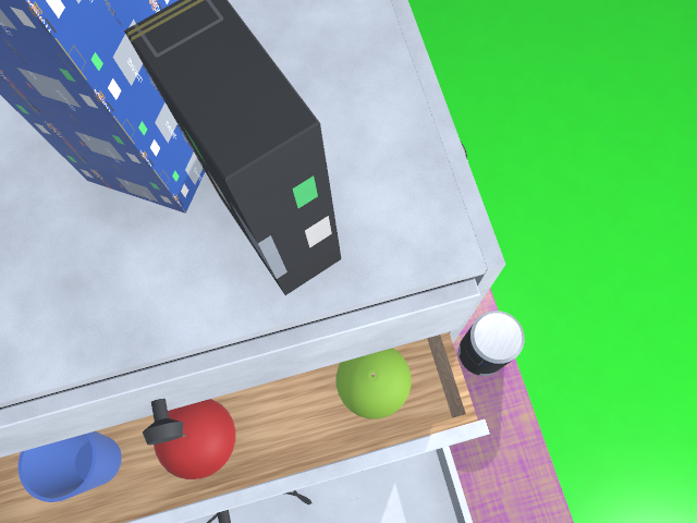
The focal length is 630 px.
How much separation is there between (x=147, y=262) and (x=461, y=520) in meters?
0.546

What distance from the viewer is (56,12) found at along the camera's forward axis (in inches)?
9.39

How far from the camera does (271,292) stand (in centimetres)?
39.4

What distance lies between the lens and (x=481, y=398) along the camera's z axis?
868 millimetres

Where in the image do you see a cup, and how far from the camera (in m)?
(69,466), 0.591 m

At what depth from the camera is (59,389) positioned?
0.387 meters

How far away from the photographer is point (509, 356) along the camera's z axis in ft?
2.503

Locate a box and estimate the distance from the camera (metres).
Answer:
(245, 133), 0.238 metres

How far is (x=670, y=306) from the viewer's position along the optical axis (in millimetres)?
1642

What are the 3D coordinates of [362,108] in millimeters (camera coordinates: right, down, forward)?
(9, -105, 432)

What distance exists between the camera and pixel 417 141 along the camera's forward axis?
0.422m

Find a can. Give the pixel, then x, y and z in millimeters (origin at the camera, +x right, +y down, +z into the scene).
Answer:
[491, 343], at (175, 100, 768)

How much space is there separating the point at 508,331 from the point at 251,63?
59.8 cm

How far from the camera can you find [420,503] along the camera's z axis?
0.816m

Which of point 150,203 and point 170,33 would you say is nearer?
point 170,33

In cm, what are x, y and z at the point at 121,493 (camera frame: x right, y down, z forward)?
(-21.5, 21.9, 59.6)

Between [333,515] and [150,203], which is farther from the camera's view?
[333,515]

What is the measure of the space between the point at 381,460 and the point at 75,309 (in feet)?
0.832

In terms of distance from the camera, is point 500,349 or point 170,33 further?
point 500,349

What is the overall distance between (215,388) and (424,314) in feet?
0.542
